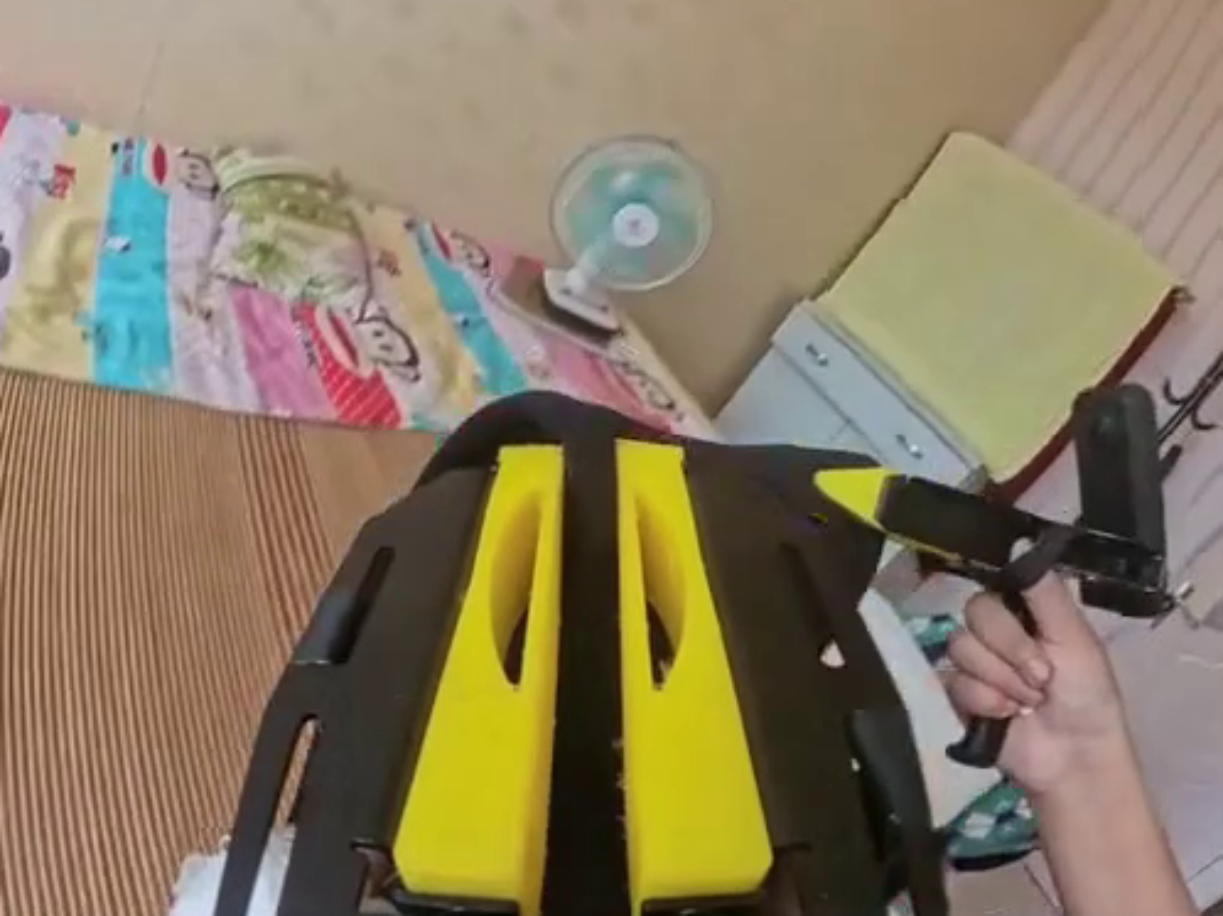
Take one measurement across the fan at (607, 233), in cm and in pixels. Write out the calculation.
Physical span ≈ 37.3 cm
Edges: (554, 225), (702, 248)
Span in the image = √((702 - 554)² + (248 - 225)²) = 150 px
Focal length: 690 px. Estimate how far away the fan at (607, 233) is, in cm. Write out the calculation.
Distance = focal length · physical span / span in the image = 690 · 37.3 / 150 = 171.6 cm
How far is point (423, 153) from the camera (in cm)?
159.6
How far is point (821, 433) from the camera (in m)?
2.358
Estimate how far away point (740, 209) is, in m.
2.196
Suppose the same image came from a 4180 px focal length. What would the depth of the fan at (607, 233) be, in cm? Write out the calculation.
Distance = focal length · physical span / span in the image = 4180 · 37.3 / 150 = 1039.4 cm
